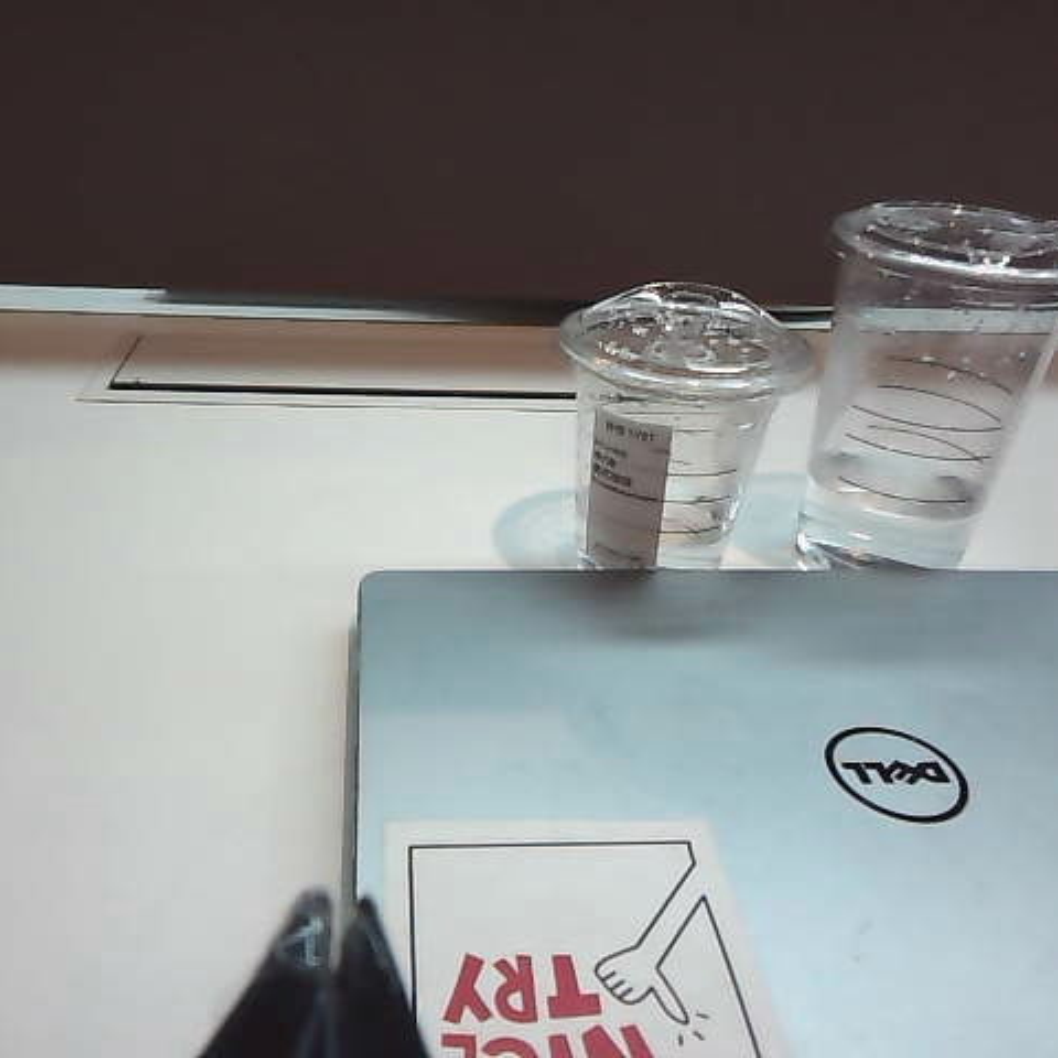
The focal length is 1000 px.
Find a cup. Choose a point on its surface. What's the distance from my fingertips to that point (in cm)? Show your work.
Where the fingertips would meet: pixel (339, 932), depth ≈ 9.5 cm
Cup: pixel (955, 296), depth ≈ 35.3 cm
Ahead = object depth - fingertip depth = 35.3 - 9.5 = 25.8 cm
Right of the fingertips ≈ 19.1 cm
Down from the fingertips ≈ -12.1 cm
Total distance = √(ahead² + right² + down²) = √(25.8² + 19.1² + (-12.1)²) = 34.3 cm
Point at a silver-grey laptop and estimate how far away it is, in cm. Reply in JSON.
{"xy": [895, 743], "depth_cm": 31.6}
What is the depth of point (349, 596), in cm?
40.9
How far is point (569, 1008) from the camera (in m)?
0.234
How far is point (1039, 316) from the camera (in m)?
0.355
